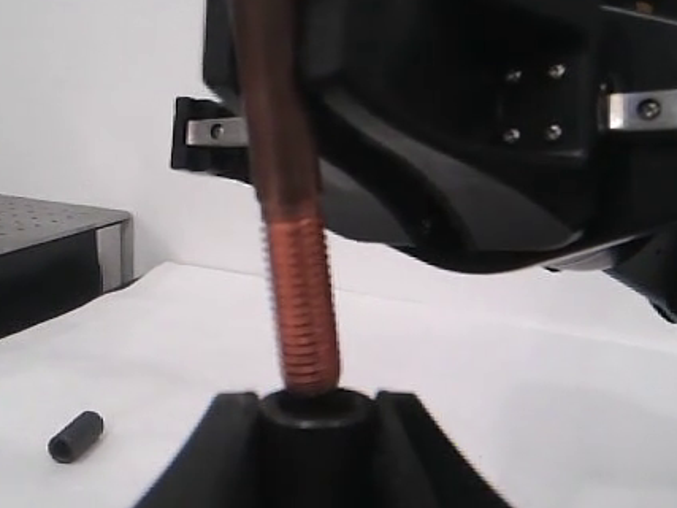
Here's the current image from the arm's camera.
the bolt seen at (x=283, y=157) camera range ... 10.2 cm
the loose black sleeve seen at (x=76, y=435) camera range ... 44.5 cm
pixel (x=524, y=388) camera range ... 58.6 cm
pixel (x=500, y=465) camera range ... 47.3 cm
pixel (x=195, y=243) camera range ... 83.0 cm
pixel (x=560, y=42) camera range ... 14.1 cm
